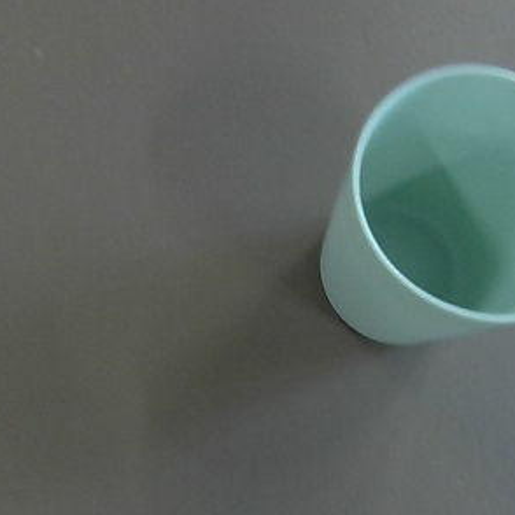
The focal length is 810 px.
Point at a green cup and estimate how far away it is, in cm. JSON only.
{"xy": [475, 219], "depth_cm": 28.6}
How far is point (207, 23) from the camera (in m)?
0.301
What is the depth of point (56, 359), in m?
0.266
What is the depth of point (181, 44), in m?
0.297
